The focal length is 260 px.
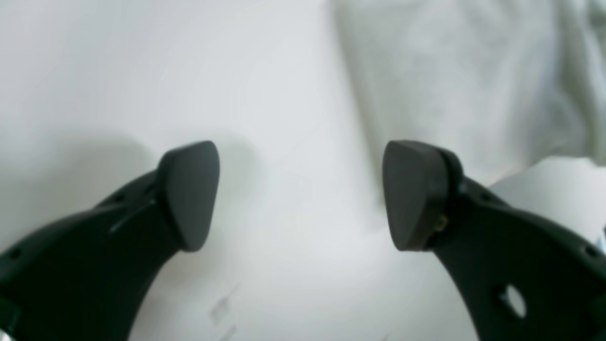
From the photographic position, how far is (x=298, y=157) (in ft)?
0.64

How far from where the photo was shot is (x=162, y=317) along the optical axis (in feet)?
0.52

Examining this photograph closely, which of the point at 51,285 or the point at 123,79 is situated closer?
the point at 51,285

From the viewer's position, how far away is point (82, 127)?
16.1 cm

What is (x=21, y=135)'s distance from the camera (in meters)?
0.15

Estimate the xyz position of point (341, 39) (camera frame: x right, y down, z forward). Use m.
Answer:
(0.028, -0.113, 0.216)

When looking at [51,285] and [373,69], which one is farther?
[373,69]

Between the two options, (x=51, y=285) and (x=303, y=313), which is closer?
(x=51, y=285)

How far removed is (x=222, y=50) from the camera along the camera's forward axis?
0.625ft

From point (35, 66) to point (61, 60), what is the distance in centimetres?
1.5

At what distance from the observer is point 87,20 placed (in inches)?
6.68

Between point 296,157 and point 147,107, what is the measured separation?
107 mm

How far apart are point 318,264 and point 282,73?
147 millimetres

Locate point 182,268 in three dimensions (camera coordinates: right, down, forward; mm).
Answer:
(-81, 61, 165)

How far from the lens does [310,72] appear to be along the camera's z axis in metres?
0.21

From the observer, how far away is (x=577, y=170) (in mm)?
269

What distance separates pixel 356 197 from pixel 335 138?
0.05m

